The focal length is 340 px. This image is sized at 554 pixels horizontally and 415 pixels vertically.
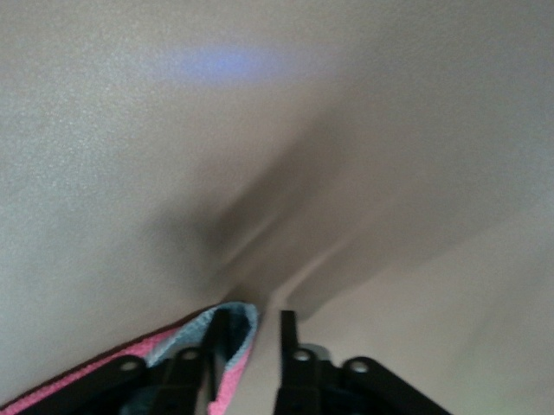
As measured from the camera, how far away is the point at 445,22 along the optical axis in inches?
4.17

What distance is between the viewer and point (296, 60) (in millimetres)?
108

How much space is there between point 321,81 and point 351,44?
1.4 centimetres

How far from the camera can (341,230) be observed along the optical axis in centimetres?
14.2

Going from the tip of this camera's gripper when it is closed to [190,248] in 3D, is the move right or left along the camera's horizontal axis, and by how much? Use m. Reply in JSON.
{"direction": "left", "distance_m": 0.026}

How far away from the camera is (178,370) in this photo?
10.8 cm

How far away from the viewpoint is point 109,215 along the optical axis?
0.421ft

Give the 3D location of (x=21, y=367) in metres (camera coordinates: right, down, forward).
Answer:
(-0.127, 0.078, 0.164)

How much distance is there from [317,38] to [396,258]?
0.099 metres

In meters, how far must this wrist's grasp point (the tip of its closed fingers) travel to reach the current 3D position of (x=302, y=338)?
0.026

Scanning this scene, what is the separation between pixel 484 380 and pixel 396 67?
0.678ft

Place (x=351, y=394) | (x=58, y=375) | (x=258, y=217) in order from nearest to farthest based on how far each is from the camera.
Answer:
(x=351, y=394)
(x=258, y=217)
(x=58, y=375)

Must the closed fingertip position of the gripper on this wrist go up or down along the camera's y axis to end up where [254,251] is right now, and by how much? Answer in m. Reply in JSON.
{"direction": "up", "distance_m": 0.042}

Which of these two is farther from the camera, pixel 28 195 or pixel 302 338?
pixel 302 338

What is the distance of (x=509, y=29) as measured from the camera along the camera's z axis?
10.9 centimetres

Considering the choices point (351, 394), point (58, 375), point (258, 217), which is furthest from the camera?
point (58, 375)

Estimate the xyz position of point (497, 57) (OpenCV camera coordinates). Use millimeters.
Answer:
(74, -52, 113)

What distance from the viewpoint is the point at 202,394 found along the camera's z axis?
0.332ft

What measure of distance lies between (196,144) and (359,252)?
0.273 feet

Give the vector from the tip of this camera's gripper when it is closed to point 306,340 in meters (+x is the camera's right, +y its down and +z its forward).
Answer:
(0.025, 0.009, 0.010)

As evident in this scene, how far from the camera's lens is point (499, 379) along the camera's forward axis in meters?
0.212

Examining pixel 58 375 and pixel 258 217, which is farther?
pixel 58 375

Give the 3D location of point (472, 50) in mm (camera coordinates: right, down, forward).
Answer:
(65, -53, 111)

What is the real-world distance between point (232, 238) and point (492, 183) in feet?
0.362

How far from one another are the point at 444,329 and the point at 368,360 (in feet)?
0.311

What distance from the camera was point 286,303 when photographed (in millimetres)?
160

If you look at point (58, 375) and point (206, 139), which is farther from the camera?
point (58, 375)
